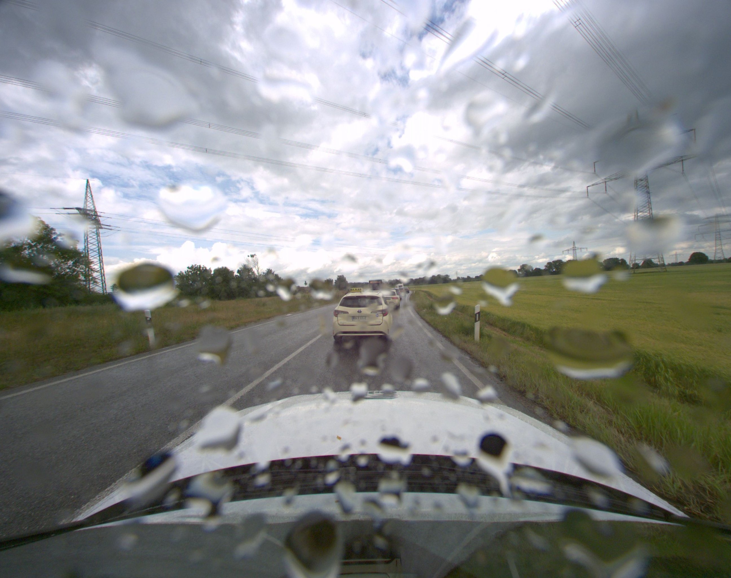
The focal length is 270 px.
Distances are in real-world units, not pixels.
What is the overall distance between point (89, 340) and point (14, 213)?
41.1 metres

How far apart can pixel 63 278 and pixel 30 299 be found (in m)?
4.15

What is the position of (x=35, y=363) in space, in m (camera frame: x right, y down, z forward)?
(-8.52, 1.90, 6.95)

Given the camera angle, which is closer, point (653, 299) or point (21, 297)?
point (653, 299)

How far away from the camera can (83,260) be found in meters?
40.1

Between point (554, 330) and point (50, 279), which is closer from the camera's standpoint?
point (554, 330)

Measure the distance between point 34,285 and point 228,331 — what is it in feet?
130

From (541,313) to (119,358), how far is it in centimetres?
1836

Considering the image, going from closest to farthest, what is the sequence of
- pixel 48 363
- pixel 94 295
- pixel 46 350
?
pixel 48 363 < pixel 46 350 < pixel 94 295

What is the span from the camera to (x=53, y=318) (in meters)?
20.5

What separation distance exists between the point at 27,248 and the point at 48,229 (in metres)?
3.40

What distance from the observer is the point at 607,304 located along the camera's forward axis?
1966 centimetres

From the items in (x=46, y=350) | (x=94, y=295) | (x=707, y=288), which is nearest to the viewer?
(x=46, y=350)

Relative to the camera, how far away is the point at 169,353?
23.0 ft

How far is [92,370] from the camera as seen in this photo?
5559 millimetres

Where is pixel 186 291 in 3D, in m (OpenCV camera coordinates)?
(-53.34, 1.12, 79.13)

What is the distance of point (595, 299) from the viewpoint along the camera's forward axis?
24.3 m

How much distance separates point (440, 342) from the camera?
7.51 m

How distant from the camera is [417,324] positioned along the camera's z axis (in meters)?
11.5

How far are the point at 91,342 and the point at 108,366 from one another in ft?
23.5

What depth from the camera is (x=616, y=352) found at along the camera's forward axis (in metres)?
7.35

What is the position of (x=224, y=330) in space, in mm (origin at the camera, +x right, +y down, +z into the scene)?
(-5910, 1736, 11083)

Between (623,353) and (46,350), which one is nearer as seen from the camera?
(623,353)
